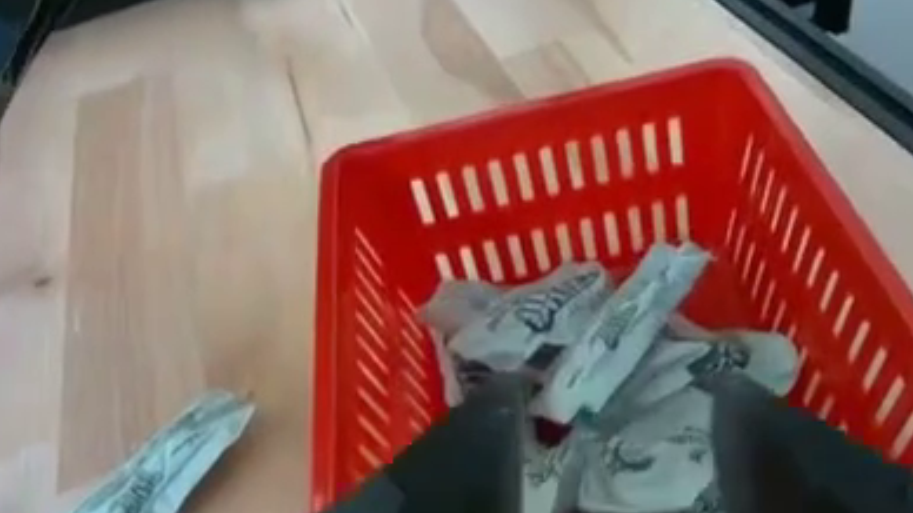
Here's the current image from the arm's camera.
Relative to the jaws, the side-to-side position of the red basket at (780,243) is 45 millimetres right.
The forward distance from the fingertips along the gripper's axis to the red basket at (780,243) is 78 millimetres.
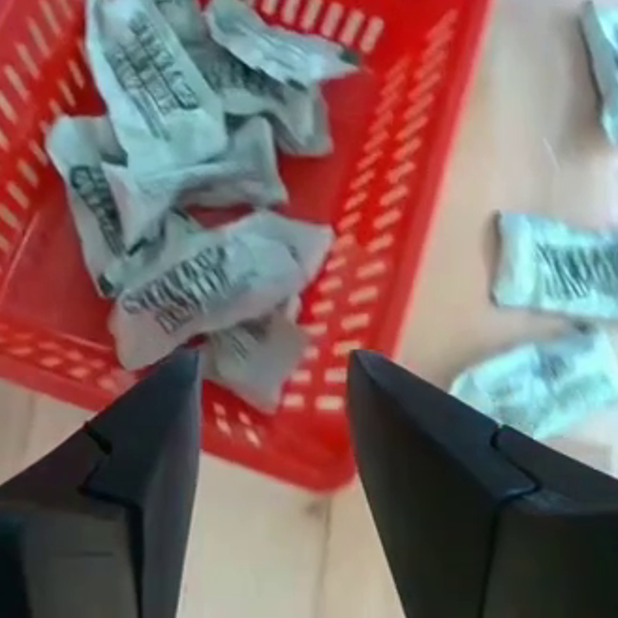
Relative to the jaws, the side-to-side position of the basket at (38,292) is 66 millimetres left.
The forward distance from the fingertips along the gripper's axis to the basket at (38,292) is 71 millimetres.
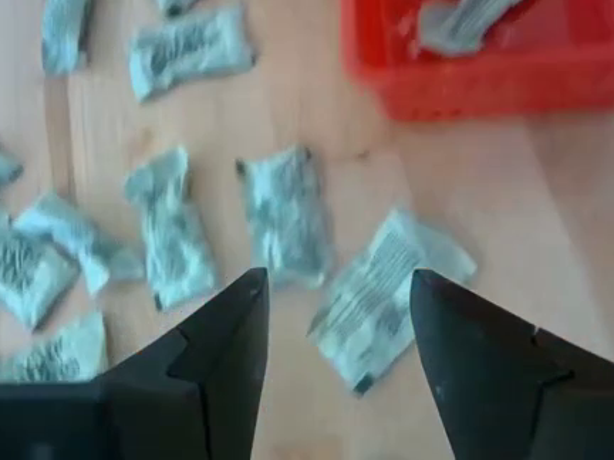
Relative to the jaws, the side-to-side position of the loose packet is 17 millimetres right.
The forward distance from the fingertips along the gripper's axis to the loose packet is 43 millimetres.
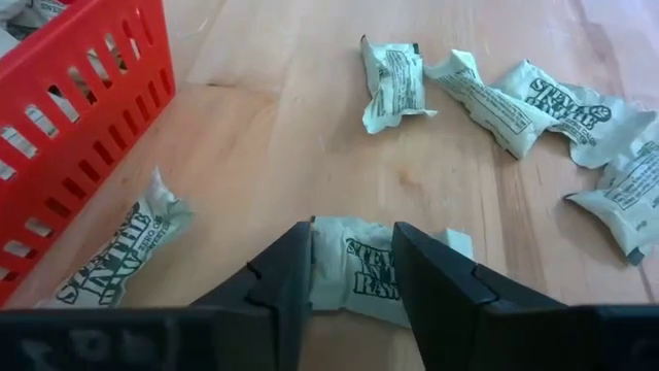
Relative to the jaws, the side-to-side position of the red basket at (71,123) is 80 millimetres left.
